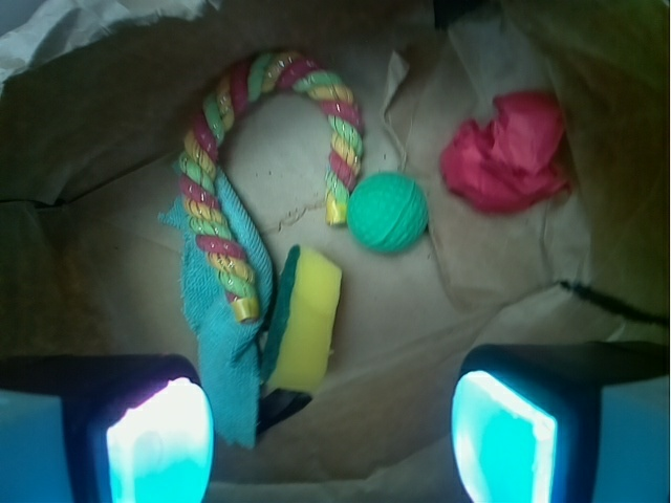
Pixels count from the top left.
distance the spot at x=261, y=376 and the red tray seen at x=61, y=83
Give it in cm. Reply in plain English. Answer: I can't find the red tray in this picture.
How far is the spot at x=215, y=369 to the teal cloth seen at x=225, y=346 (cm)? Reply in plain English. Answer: The straight-line distance between the spot at x=215, y=369 and the teal cloth seen at x=225, y=346 is 1.2 centimetres.
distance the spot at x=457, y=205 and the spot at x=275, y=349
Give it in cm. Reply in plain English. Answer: Between the spot at x=457, y=205 and the spot at x=275, y=349, the distance is 12.1 centimetres.
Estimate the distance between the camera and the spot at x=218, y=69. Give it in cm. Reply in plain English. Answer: Seen from the camera, the spot at x=218, y=69 lies at a depth of 16.9 centimetres.
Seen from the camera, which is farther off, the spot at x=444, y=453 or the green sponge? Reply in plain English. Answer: Looking at the spot at x=444, y=453 and the green sponge, the one further back is the green sponge.
